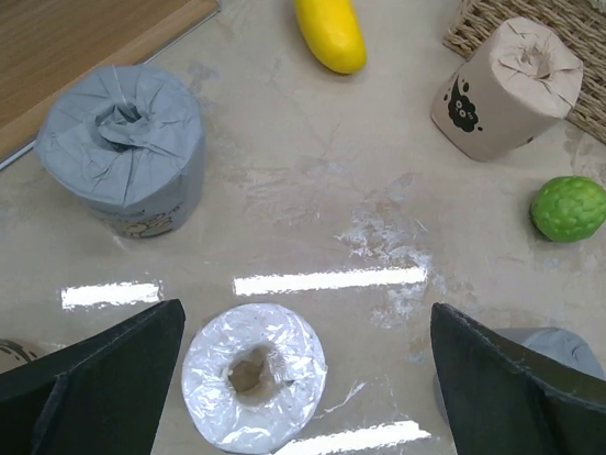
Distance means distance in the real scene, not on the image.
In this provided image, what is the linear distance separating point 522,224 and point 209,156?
1.172 feet

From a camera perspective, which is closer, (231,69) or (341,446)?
(341,446)

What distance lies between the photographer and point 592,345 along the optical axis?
0.456 meters

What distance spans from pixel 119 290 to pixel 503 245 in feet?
1.312

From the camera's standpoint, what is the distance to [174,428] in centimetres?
36.3

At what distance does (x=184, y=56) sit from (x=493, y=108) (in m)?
0.321

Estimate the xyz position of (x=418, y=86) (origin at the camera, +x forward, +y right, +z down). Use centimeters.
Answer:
(50.6, 13.8, -16.8)

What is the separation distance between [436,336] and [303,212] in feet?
1.007

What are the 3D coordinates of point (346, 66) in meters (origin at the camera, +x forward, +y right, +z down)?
(0.462, 0.047, -0.172)

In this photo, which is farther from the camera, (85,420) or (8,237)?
(8,237)

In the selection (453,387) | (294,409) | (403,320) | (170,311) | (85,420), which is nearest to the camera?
(85,420)

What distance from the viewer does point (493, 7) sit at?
46.1 cm

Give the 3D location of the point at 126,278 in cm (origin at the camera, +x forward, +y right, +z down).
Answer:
(39.0, -15.7, 4.6)

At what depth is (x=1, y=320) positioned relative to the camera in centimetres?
36.3

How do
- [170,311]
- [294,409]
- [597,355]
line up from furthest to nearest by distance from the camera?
1. [597,355]
2. [294,409]
3. [170,311]

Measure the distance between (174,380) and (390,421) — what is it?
20.3 centimetres

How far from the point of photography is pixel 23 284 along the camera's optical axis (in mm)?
374

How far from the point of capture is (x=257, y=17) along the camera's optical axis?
490 millimetres

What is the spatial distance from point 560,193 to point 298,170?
281 millimetres

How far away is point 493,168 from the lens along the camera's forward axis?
49.5cm

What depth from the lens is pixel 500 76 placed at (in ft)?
1.288

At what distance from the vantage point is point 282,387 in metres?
0.288

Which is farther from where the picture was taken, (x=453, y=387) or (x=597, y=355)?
(x=597, y=355)
